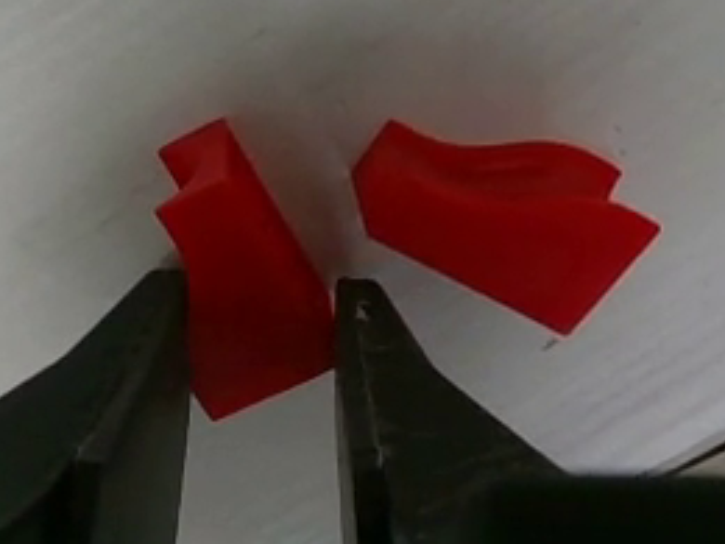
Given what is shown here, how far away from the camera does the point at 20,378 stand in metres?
0.154

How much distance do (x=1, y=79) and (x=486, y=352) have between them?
7.9 centimetres

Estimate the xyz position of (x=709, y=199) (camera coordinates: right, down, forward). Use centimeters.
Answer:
(4.8, -1.0, 15.3)

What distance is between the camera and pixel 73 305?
14.8 cm

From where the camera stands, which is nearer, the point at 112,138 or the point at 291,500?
the point at 112,138

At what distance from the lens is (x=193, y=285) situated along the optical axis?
136mm

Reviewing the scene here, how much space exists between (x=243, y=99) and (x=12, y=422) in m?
0.056

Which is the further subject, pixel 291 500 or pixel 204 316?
pixel 291 500

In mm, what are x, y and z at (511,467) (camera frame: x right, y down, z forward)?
(11, 15, 85)

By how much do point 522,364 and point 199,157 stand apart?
0.197 ft

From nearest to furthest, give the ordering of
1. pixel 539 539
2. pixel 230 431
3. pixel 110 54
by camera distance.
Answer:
pixel 539 539 → pixel 110 54 → pixel 230 431

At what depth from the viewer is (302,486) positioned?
173mm

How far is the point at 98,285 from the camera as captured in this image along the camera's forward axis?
0.147 metres

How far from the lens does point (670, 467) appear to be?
0.595ft

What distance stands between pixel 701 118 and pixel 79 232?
0.083m

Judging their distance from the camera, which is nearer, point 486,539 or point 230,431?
point 486,539

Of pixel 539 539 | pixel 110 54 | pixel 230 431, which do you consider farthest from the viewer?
pixel 230 431

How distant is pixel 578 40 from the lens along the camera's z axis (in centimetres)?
13.6

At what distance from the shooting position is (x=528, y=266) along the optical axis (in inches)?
5.40

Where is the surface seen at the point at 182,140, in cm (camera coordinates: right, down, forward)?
(-2.3, -1.7, 13.6)

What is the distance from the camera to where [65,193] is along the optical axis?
0.139m

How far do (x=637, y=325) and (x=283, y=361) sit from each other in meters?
0.054
